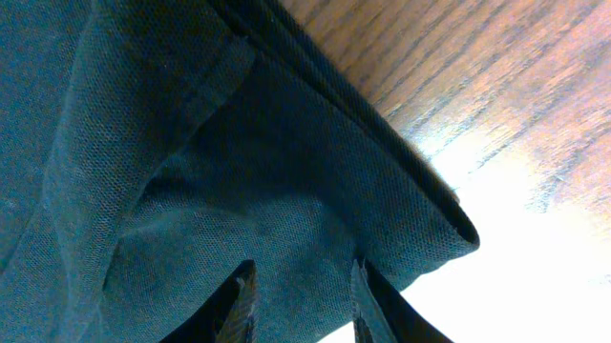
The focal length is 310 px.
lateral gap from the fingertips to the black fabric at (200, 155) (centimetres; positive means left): 3.4
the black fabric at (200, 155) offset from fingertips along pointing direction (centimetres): 2.4
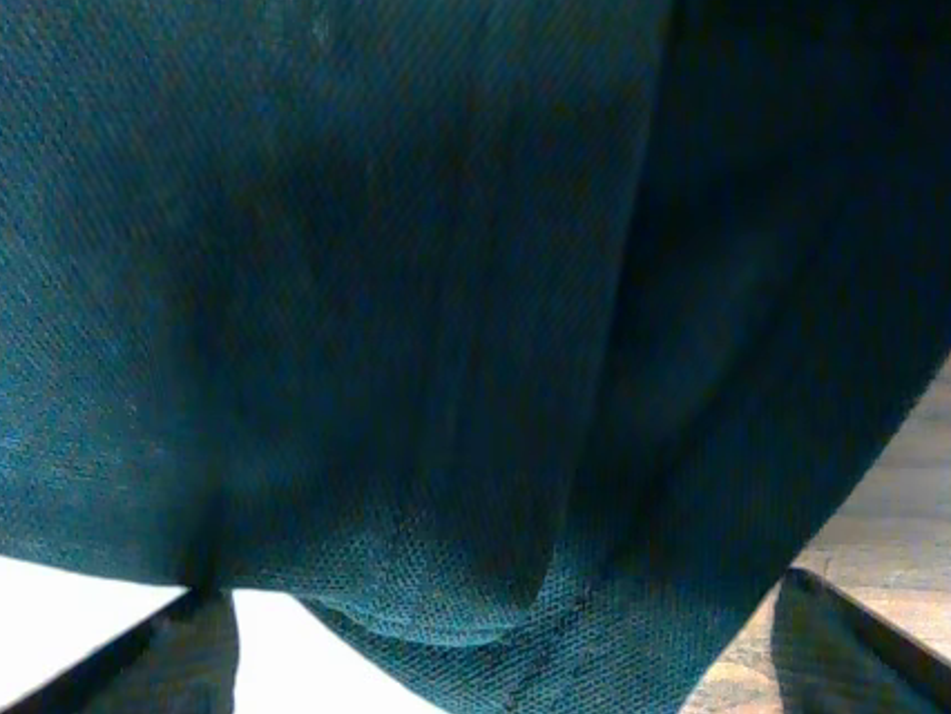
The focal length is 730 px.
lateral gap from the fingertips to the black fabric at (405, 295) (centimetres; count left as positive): 1.1
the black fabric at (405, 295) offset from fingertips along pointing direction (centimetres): 0.9
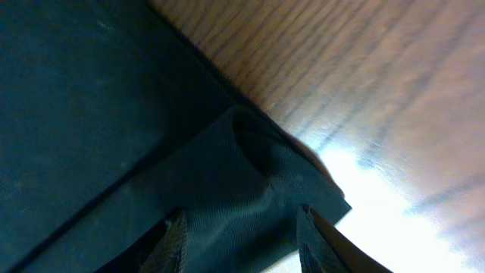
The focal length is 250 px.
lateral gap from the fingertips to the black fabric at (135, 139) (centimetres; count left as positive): 5.5
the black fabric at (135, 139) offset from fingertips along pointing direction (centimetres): 4.3
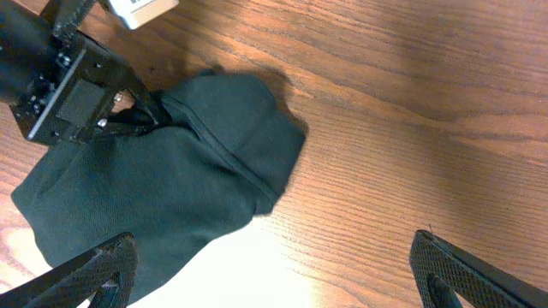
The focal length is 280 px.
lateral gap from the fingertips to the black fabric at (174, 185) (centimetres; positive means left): 8.5
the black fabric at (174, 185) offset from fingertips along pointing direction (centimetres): 13.3
